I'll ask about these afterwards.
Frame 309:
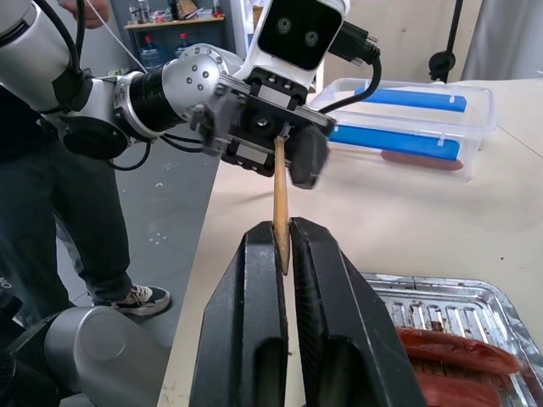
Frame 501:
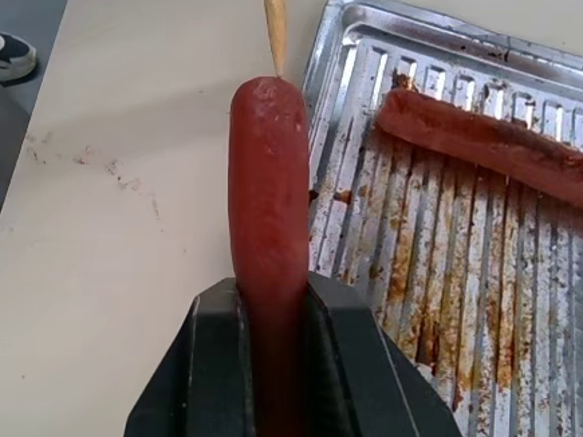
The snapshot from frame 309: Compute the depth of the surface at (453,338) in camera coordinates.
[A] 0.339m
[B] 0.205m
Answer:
B
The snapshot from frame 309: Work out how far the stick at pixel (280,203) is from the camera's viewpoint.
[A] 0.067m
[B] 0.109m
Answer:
B
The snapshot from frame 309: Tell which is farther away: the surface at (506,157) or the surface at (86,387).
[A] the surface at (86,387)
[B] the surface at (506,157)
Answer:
B
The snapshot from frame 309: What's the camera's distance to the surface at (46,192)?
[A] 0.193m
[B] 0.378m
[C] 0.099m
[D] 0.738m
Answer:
D
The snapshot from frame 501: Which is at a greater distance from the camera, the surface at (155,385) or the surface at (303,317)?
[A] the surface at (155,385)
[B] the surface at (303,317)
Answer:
B
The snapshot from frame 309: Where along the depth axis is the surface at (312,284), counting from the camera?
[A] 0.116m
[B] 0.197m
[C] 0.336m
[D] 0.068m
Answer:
D
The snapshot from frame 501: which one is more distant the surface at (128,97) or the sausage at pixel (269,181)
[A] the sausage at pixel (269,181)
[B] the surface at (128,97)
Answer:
B
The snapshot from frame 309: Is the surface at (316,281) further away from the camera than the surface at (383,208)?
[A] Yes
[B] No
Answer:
B
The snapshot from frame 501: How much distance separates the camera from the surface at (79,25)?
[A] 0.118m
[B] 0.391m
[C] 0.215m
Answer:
C
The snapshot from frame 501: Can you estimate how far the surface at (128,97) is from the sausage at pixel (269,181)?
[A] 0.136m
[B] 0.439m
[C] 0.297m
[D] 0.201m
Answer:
A
